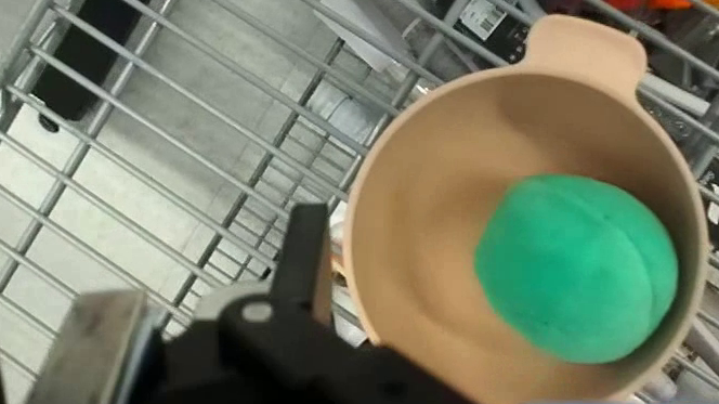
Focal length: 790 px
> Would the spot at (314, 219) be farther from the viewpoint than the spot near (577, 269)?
no
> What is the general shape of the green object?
The green object is rounded, much like a slightly uneven ball.
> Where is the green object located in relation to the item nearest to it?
Inside the beige bowl
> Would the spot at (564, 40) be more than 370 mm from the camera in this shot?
no
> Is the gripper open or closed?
Open
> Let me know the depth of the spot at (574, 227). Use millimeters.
256 mm
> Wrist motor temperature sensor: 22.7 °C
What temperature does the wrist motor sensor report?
22.7 °C
